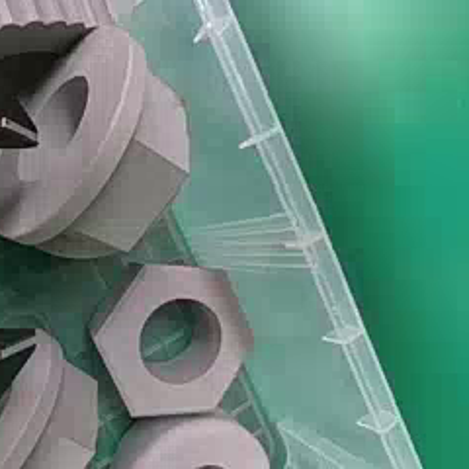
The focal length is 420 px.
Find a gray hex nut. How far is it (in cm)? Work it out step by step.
Pixel: (178, 385)
Edges: (97, 344), (253, 334)
Span in pixels = √((253 − 97)² + (344 − 334)²) = 156 px
Real span ≈ 9.3 cm
Distance from the camera = focal length × real span / span in pixels = 420 × 9.3 / 156 = 25.0 cm
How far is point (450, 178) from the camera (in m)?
0.409
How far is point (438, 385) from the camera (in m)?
0.395
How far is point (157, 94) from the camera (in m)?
0.174
